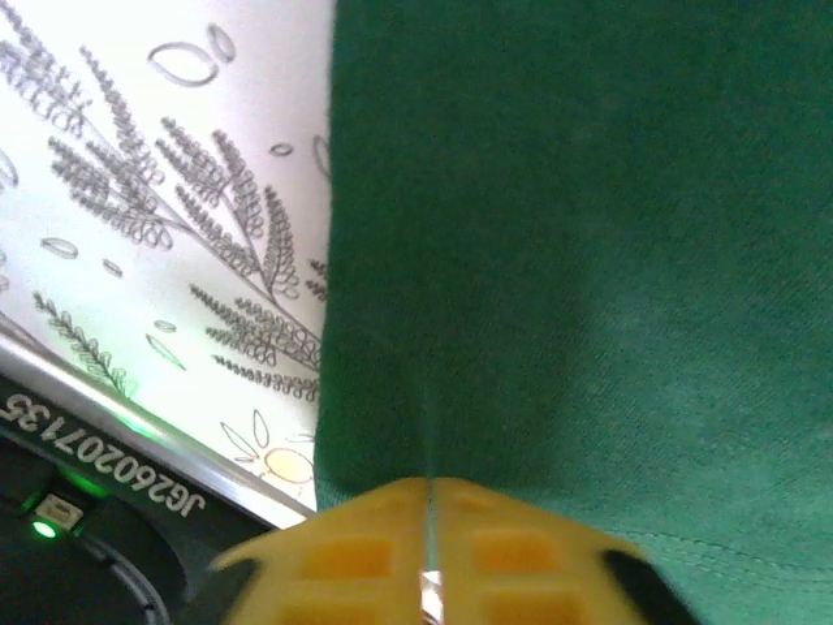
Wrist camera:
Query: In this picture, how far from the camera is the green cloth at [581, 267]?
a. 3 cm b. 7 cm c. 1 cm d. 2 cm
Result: b
